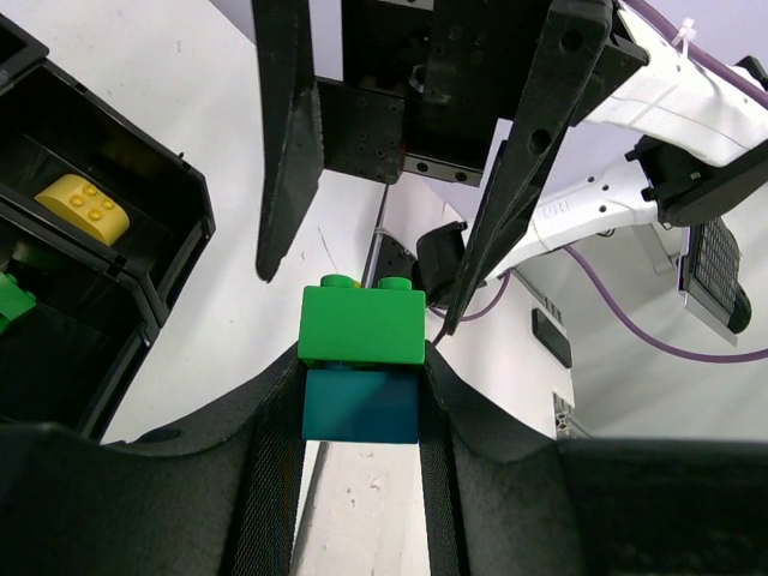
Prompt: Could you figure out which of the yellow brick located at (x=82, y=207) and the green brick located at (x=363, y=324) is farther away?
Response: The yellow brick

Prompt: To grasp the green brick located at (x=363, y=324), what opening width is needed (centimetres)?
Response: 1.8 centimetres

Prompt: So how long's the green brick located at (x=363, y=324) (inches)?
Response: 1.2 inches

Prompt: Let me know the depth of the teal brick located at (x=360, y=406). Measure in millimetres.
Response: 114 millimetres

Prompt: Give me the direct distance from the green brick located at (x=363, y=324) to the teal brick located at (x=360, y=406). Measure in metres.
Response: 0.020 metres

